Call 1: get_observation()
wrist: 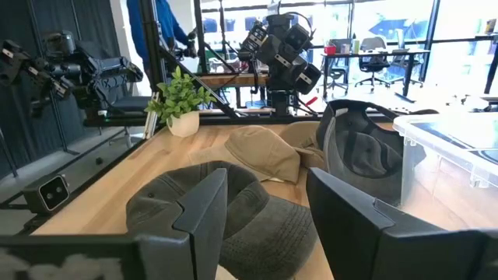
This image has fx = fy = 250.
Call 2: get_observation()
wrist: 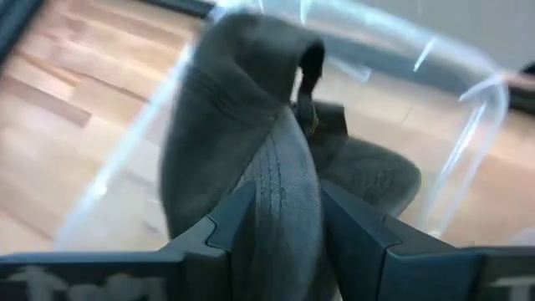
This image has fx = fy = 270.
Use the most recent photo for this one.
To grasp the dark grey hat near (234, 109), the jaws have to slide left.
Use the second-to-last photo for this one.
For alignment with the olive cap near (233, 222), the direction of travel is left.
